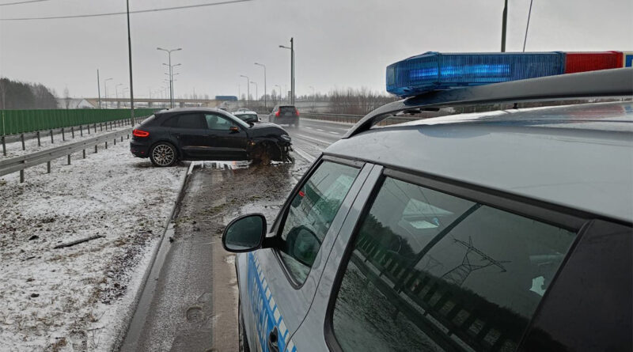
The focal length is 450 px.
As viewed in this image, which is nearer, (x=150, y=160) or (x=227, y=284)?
(x=227, y=284)

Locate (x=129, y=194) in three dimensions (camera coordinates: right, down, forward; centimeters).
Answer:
(-368, 37, 880)

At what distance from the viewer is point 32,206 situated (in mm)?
7625

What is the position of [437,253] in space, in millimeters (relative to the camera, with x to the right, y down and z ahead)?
(296, 189, 1093)

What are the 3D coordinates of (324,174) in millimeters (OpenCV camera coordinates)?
(38, -7, 2072)

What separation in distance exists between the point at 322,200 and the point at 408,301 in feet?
2.85

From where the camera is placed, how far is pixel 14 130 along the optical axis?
2147 centimetres

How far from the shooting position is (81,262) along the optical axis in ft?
16.6

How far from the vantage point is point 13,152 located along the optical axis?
17906 millimetres

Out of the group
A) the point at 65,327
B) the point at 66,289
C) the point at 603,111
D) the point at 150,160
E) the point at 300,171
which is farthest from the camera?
the point at 150,160

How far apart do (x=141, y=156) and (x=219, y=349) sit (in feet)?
34.5

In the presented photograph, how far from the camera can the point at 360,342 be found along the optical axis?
4.01 feet

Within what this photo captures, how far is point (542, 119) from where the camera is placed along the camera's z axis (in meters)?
1.12

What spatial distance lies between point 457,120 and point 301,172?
33.4ft

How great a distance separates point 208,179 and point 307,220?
9.40 m

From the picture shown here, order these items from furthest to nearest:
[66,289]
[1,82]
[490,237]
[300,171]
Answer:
[1,82], [300,171], [66,289], [490,237]

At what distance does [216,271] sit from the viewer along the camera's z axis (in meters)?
5.02

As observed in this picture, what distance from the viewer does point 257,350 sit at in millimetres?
2031

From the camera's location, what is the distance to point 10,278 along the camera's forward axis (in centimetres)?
447

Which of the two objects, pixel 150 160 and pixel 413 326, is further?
pixel 150 160

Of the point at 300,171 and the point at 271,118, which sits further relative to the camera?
the point at 271,118

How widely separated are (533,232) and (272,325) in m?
1.21

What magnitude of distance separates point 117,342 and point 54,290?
1.29 meters
